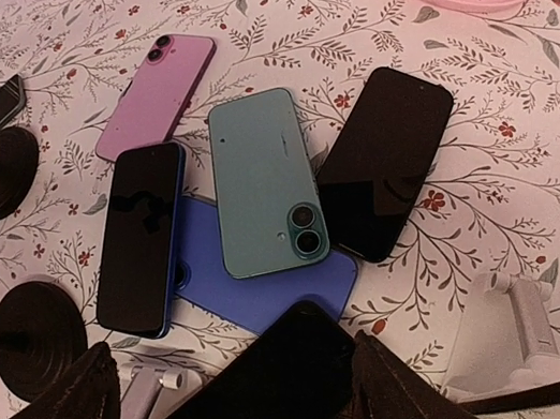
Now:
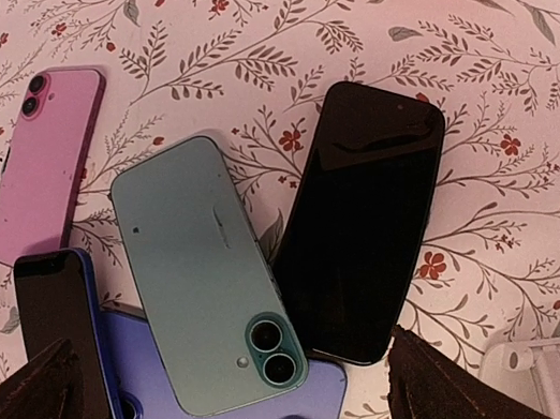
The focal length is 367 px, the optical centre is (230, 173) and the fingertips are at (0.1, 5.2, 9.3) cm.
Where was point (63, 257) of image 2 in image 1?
[164, 148]
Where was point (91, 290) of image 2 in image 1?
[181, 173]
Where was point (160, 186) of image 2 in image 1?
[246, 115]
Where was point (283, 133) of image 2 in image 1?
[338, 96]
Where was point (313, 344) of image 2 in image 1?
[335, 238]
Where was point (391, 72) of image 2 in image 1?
[420, 68]
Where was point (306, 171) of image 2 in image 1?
[348, 120]
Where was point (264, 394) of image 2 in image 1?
[292, 263]
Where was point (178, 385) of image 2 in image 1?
[227, 248]
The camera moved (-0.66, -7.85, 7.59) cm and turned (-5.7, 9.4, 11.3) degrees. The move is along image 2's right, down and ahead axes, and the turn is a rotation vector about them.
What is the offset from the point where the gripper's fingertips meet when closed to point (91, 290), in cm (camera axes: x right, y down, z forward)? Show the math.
Same point in image 1: (181, 173)
Lens distortion: too large to triangulate
Estimated depth ≈ 17.8 cm
Right of the camera ≈ -7.3 cm
Down from the camera ≈ 6.2 cm
From the fingertips = (right, down, depth) - fingertips = (-7.3, 6.2, 17.8) - (0.1, 5.2, 9.3) = (-7.4, 1.0, 8.5) cm
If I closed now, would that point be between the fingertips? no
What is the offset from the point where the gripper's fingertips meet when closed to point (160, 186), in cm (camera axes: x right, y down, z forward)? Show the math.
Same point in image 1: (246, 115)
Lens distortion: small
With the camera's turn undone = (246, 115) rotated by (5.7, -9.4, -11.3) degrees = (170, 80)
Disparity in y = 80 - 186 = -106 px
Pixels from centre = 80 - 173 = -93 px
Depth = (focal length × move down - pixels from centre × move ahead) / disparity = (367 × (-7.85) - (-93) × 7.59) / (-106) = (-2880.95 - (-705.87)) / (-106) = -2175.08 / (-106) = 20.5 cm
Right of the camera = (x - centre x) × depth / focal length = (160 - 230) × 20.5 / 367 = -3.9 cm
Down from the camera = (y - centre y) × depth / focal length = (186 - 173) × 20.5 / 367 = 0.7 cm
From the fingertips = (right, down, depth) - fingertips = (-3.9, 0.7, 20.5) - (0.1, 5.2, 9.3) = (-4.0, -4.5, 11.2) cm
If I closed now, would that point be between the fingertips? no
